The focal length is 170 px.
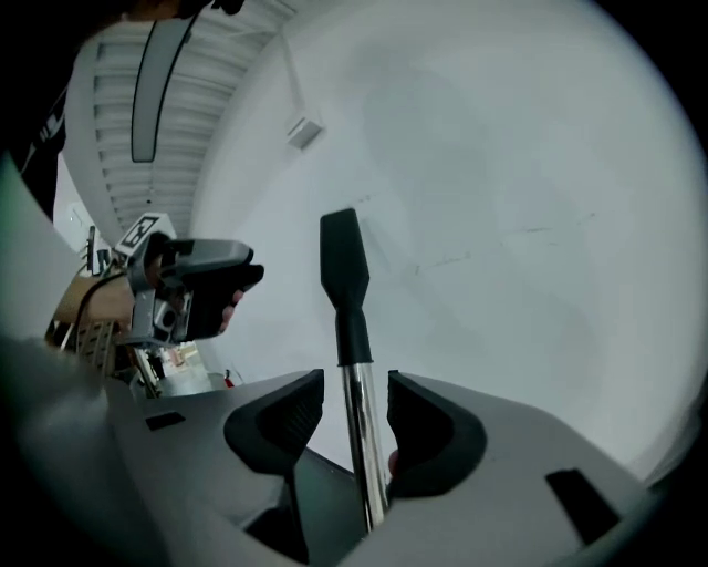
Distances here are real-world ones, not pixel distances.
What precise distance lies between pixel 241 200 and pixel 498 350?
933 mm

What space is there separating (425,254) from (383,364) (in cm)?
23.6

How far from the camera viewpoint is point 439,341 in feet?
0.848

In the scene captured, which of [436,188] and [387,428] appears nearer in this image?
[436,188]

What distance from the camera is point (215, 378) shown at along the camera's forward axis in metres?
1.908

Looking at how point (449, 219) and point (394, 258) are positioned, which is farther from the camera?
point (394, 258)

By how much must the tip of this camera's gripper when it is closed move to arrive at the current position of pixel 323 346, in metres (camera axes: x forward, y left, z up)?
(0.321, 0.076, -0.113)

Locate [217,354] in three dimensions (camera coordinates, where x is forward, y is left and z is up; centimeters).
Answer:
(144.4, 150.4, -77.5)

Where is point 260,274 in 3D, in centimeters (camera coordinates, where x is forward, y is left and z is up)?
(19.2, 11.7, 1.3)

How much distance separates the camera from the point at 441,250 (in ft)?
0.779

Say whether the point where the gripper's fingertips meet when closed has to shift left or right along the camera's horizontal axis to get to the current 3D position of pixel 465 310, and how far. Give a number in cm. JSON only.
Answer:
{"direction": "right", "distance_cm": 17.8}

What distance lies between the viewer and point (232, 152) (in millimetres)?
633

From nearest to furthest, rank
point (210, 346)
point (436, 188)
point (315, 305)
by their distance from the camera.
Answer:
point (436, 188) → point (315, 305) → point (210, 346)

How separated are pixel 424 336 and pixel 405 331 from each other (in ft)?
0.114

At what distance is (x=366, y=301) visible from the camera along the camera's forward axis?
0.329 metres

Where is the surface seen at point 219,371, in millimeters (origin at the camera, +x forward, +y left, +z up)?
(1640, 1722, -1113)

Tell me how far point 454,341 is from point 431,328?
0.043 metres

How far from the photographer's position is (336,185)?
1.054 ft

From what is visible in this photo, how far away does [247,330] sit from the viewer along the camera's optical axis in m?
0.770

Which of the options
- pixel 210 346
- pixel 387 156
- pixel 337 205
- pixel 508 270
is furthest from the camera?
pixel 210 346

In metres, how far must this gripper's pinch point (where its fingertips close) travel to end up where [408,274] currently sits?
0.205

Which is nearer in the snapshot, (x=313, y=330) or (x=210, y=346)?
(x=313, y=330)

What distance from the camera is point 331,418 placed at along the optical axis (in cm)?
48.2

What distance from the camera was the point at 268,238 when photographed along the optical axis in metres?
0.501

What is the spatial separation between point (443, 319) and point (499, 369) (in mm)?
132

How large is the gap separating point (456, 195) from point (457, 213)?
27 millimetres

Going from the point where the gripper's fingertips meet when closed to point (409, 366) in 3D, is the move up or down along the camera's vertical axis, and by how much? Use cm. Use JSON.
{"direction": "down", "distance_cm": 10.5}
